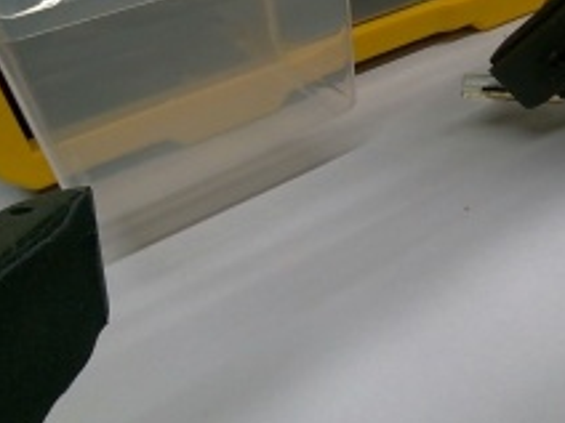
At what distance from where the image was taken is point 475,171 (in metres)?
0.228

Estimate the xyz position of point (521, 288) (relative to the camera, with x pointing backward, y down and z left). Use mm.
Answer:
(-176, 25, -76)

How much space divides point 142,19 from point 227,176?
0.078 metres

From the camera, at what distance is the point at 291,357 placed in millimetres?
170

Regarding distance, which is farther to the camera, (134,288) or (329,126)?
(329,126)

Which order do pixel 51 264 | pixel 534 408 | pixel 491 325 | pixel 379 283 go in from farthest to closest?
pixel 379 283
pixel 491 325
pixel 534 408
pixel 51 264

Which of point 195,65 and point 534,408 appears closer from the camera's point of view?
point 534,408

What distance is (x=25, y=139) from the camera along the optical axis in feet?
0.786

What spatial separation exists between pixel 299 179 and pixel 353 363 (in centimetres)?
9.7

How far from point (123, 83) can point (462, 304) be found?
0.406 feet

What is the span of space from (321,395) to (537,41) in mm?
153

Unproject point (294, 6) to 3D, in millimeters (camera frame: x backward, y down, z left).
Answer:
(-193, -69, -4)

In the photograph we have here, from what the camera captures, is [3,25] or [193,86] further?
[193,86]

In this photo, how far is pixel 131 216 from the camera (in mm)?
219

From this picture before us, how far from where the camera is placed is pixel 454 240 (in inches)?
7.79

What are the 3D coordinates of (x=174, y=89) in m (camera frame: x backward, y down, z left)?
(-0.189, -0.039, 0.034)

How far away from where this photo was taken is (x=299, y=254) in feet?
0.673

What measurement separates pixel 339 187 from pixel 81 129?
0.100 metres

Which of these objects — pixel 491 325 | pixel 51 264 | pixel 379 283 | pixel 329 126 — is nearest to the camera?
pixel 51 264

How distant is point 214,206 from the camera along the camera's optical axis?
0.768 ft

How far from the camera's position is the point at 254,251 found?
0.688 ft

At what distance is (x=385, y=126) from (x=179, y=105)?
109 mm

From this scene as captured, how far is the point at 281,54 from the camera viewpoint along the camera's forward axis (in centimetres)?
20.2
